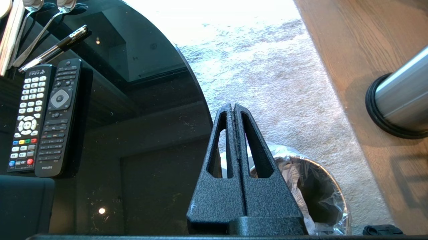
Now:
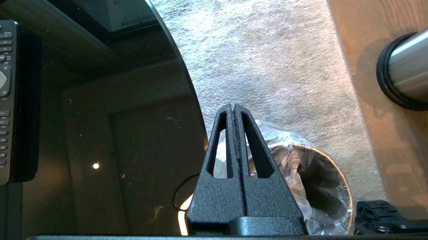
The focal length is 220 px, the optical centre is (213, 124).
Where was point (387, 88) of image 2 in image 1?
[377, 119]
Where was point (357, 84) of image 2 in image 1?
[351, 116]
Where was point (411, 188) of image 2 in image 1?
[418, 215]
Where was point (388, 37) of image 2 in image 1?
[372, 77]
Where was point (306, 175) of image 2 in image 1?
[307, 193]
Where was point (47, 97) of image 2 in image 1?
[94, 112]
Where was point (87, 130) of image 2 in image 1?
[123, 136]
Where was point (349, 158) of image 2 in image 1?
[351, 185]
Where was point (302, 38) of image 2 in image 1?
[297, 79]
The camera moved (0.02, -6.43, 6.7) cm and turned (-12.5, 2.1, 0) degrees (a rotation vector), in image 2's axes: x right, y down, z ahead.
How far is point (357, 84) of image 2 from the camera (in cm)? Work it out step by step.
In image 1: (351, 116)
Lens distortion: small
With the camera's turn undone = (351, 116) rotated by (12.5, -2.1, 0) degrees = (344, 68)
Parallax in y = 68 − 84 = -16 px
Pixels from centre = 68 − 124 = -56 px
Depth = (focal length × move down − pixels from centre × move ahead) / parallax = (220 × (-6.43) − (-56) × 6.7) / (-16) = (-1414.6 − (-375.2)) / (-16) = -1039.4 / (-16) = 65.0 cm
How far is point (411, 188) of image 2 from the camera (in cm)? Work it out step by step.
In image 1: (418, 215)
Lens distortion: small
With the camera's turn undone = (418, 215) rotated by (12.5, -2.1, 0) degrees = (392, 161)
Parallax in y = 161 − 188 = -27 px
Pixels from centre = 161 − 124 = 37 px
Depth = (focal length × move down − pixels from centre × move ahead) / parallax = (220 × (-6.43) − 37 × 6.7) / (-27) = (-1414.6 − 247.9) / (-27) = -1662.5 / (-27) = 61.6 cm
